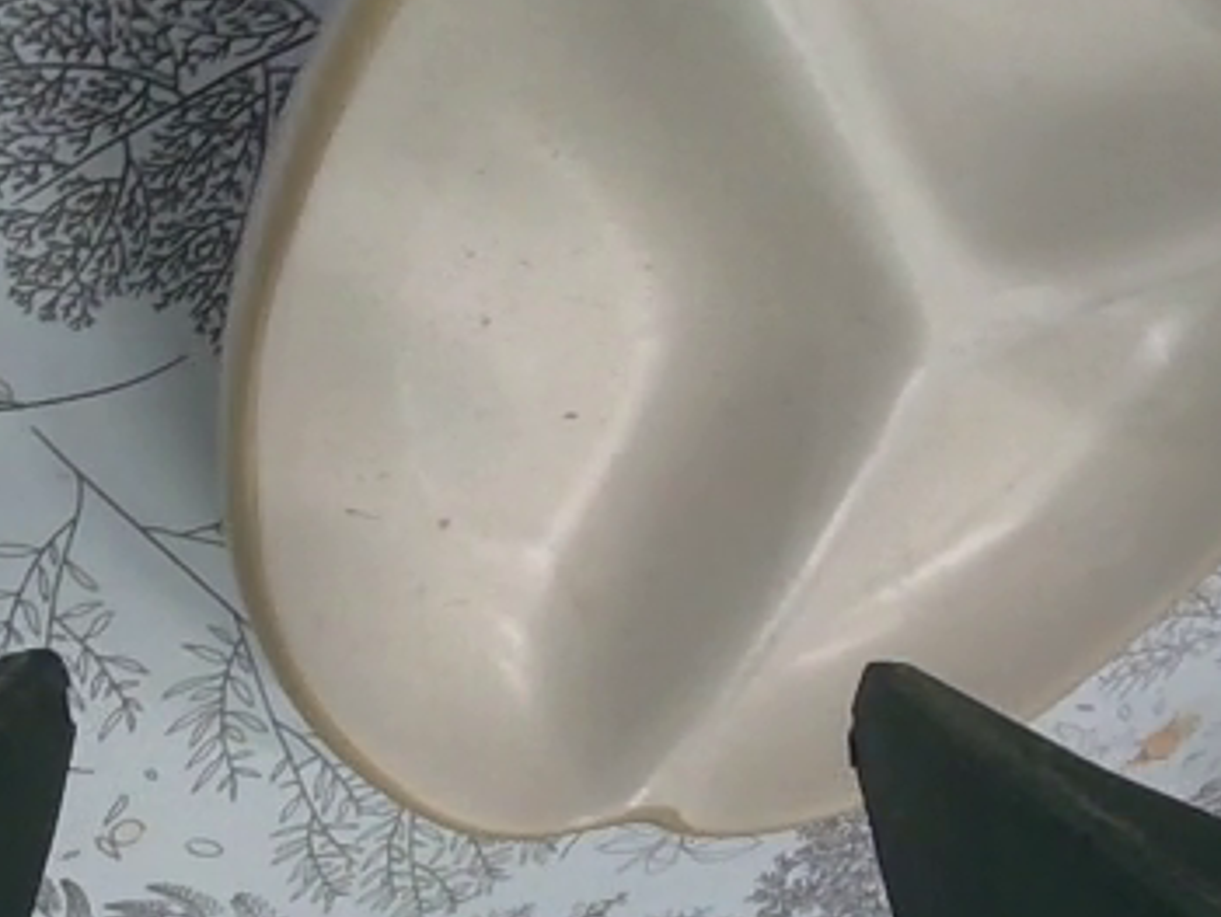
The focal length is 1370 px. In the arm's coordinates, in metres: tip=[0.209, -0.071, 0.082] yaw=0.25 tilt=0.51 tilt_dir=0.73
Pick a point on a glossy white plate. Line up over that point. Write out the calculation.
Glossy white plate: pixel (852, 169)
Where the gripper would land: (317, 482)
Offset right in the image ≈ 0.067 m
Offset up in the image ≈ 0.037 m
Image right, in the arm's axes = (cos(yaw), sin(yaw)) = (cos(0.25), sin(0.25)) = (0.969, 0.247)
Image up, in the arm's axes = (-sin(yaw), cos(yaw)) = (-0.247, 0.969)
Move = offset right * image right + offset up * image up = 0.067 * (0.969, 0.247) + 0.037 * (-0.247, 0.969) = (0.056, 0.052) m
Goal = tip + move = (0.209, -0.071) + (0.056, 0.052) = (0.265, -0.019) m
Length of the move = sqrt(0.056^2 + 0.052^2) = 0.076 m
Lined up before moving (within 0.02 m)? 0.076 >= 0.02, so no
